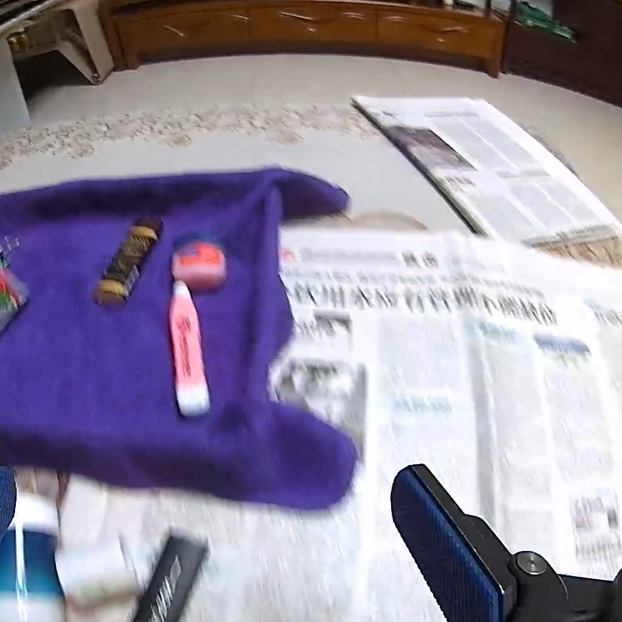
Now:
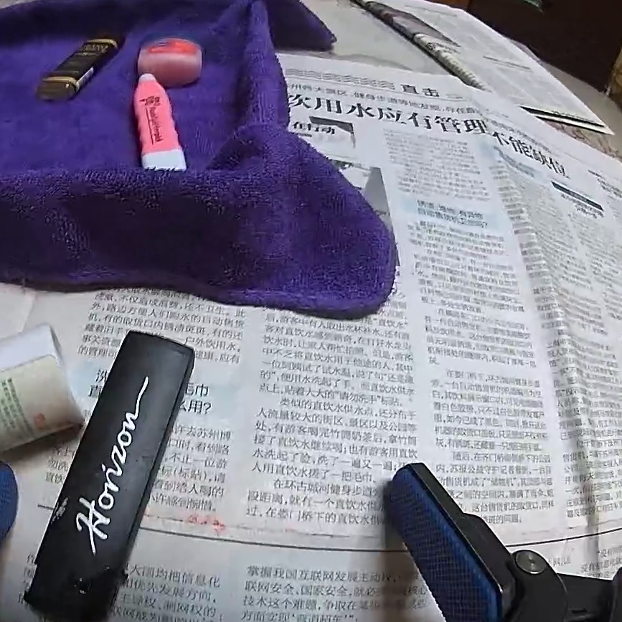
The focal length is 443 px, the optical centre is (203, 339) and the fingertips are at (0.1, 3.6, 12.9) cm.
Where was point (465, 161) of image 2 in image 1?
[447, 344]
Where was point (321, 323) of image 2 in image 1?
[297, 521]
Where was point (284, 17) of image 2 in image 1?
[301, 192]
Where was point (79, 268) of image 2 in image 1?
[136, 481]
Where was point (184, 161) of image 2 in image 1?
[207, 396]
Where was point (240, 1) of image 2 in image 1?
[259, 188]
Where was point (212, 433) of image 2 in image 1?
[219, 592]
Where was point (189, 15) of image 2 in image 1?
[216, 199]
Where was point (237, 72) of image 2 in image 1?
[252, 288]
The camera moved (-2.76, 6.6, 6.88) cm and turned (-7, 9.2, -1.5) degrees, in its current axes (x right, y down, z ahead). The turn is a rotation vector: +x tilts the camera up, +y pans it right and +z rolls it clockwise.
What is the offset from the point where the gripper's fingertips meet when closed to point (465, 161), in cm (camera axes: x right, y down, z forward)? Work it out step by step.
In image 1: (447, 344)
Lens distortion: too large to triangulate
Estimated depth ≈ 18.1 cm
Right of the camera ≈ 13.2 cm
Down from the camera ≈ -9.0 cm
Offset = (right, down, depth) − fingertips = (13.2, -9.0, 18.1) − (0.1, 3.6, 12.9) = (13.1, -12.6, 5.2) cm
Between the fingers? no
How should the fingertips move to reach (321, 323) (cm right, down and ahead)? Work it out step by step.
In image 1: (297, 521)
Lens distortion: too large to triangulate
Estimated depth ≈ 13.6 cm
Right of the camera = (x − centre x) × depth ÷ focal length = (321 − 203) × 13.6 ÷ 443 = 3.6 cm
Down from the camera = (y − centre y) × depth ÷ focal length = (323 − 339) × 13.6 ÷ 443 = -0.5 cm
Offset = (right, down, depth) − fingertips = (3.6, -0.5, 13.6) − (0.1, 3.6, 12.9) = (3.5, -4.1, 0.7) cm
Between the fingers? no
